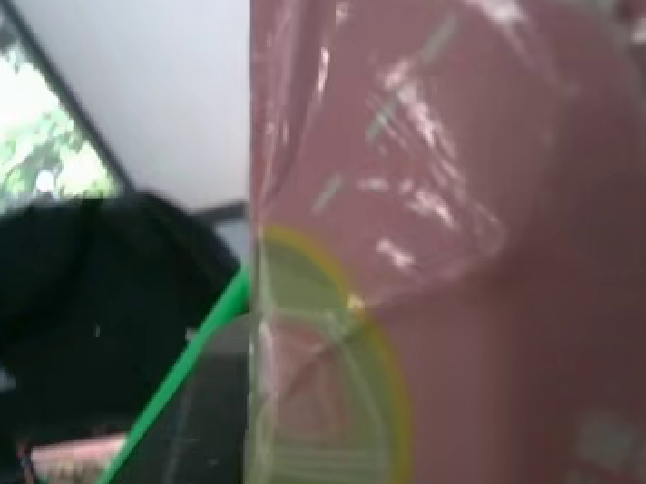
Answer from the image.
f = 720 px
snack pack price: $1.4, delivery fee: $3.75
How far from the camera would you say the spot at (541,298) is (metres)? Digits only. 0.055
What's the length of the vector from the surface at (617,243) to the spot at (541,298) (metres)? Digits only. 0.007
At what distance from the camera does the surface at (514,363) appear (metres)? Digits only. 0.055
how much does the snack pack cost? $1.4
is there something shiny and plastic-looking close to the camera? yes, there's a shiny plastic-looking surface right up close.
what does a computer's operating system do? it manages the hardware and lets other programs run.
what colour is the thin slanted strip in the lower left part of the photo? the slanted strip is bright green.
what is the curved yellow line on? on the pinkish plastic package
